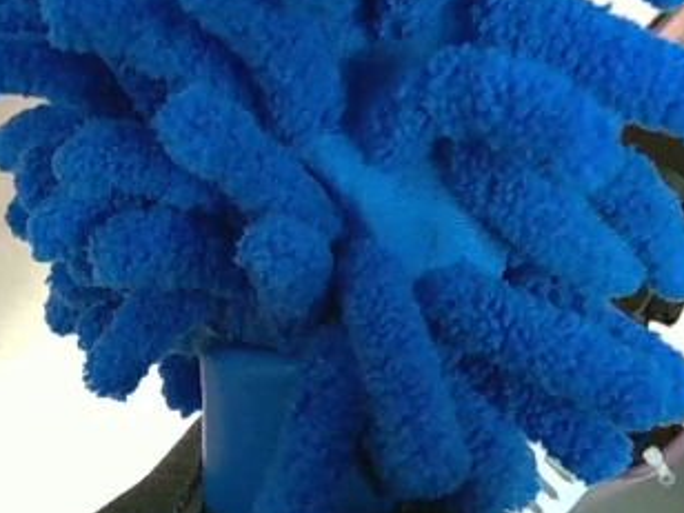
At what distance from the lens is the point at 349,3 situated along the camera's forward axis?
8.3 cm

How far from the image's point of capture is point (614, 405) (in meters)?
0.085

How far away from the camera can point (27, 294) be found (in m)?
0.390

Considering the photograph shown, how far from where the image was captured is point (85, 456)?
0.386 m

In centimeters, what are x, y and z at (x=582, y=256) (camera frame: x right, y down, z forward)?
(2.5, 0.0, 9.1)

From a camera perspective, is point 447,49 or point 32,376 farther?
point 32,376

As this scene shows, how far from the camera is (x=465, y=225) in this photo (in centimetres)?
9.4

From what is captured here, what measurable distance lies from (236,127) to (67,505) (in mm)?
341

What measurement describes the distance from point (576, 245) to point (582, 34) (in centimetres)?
2.1

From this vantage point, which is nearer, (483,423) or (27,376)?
(483,423)

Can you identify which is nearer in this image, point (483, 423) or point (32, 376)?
point (483, 423)

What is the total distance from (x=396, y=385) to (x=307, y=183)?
0.073 ft

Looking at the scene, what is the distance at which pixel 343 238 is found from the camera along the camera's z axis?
0.091 m

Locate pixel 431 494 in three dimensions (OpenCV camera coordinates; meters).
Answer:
(0.009, 0.024, 0.088)

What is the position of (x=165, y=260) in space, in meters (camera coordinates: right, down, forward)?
(-0.019, 0.001, 0.092)

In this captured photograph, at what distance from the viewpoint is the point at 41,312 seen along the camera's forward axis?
1.280ft

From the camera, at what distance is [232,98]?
0.088 metres

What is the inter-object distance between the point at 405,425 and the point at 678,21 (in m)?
0.432

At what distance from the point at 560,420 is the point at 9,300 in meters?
0.343

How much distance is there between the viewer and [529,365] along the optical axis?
8.9 centimetres

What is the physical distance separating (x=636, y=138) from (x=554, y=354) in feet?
0.751
